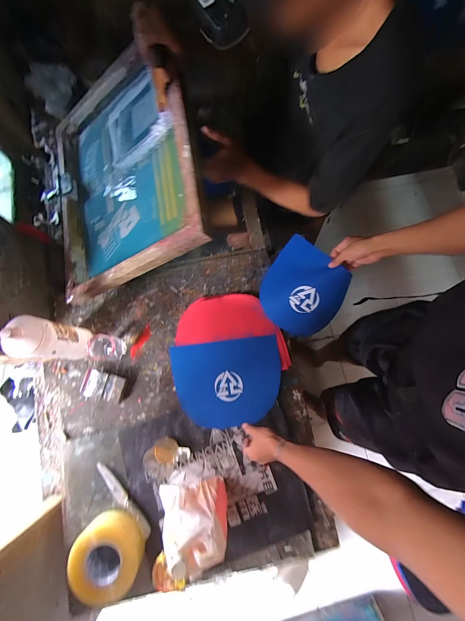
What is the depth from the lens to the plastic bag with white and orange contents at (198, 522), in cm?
52.2
